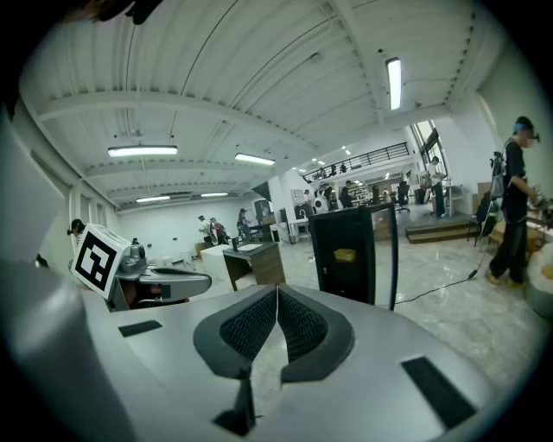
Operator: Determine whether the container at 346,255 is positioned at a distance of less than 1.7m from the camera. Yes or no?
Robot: yes
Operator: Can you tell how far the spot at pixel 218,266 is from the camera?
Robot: 2.67m
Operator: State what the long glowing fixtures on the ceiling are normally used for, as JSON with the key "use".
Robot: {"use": "lighting the room"}
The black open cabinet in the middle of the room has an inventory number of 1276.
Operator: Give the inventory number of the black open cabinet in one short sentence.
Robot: The black open cabinet's inventory number is 1276.
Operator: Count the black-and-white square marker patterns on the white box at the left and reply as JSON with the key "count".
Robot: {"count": 1}
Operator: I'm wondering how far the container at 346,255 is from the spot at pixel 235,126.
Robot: 2.68m
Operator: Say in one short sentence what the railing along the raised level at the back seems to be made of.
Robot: The railing seems to be made of metal.
